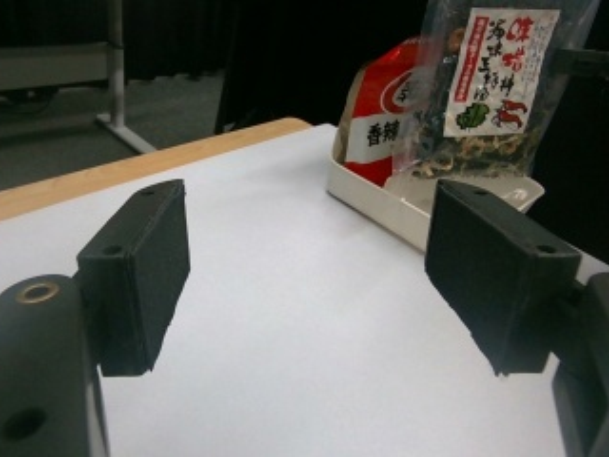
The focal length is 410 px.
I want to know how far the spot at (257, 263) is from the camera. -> 0.42 metres
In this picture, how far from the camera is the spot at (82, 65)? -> 1.64 metres
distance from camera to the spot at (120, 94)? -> 1.78 metres
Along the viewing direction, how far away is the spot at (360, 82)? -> 0.45 metres
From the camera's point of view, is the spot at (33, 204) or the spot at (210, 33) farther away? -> The spot at (210, 33)
